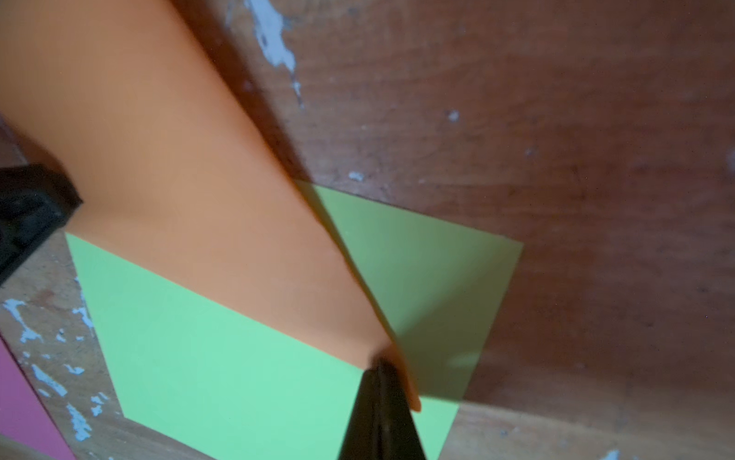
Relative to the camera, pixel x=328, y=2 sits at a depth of 59 millimeters.
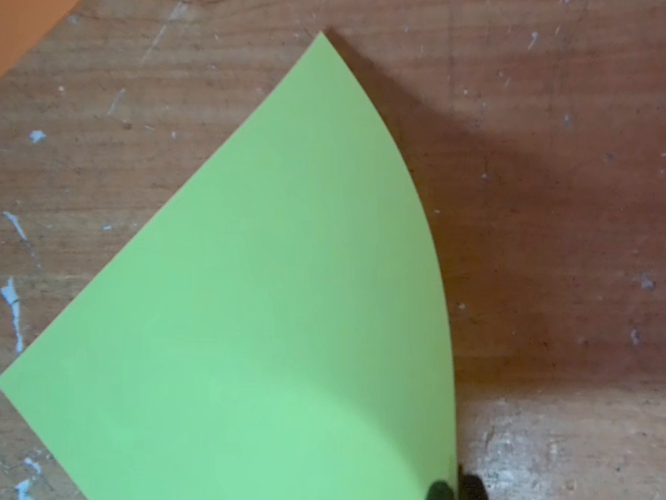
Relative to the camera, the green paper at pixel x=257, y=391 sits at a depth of 155 millimeters.
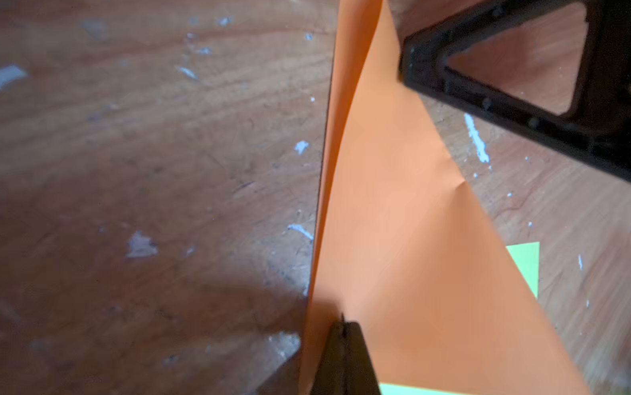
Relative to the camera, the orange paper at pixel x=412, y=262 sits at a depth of 109 millimeters.
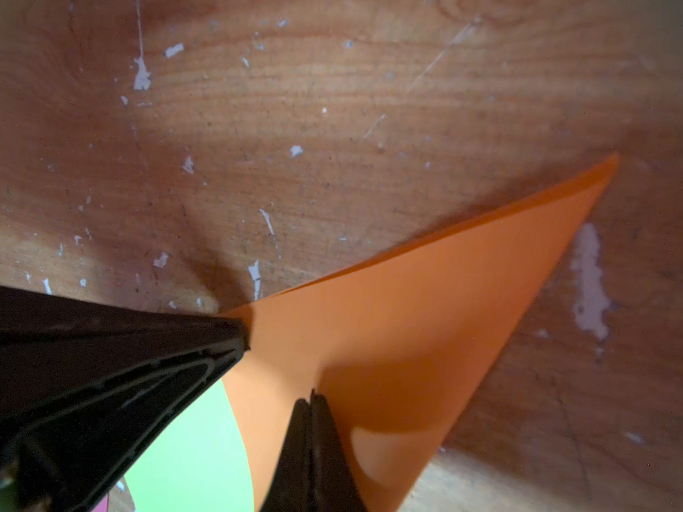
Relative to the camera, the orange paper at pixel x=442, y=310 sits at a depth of 92 millimeters.
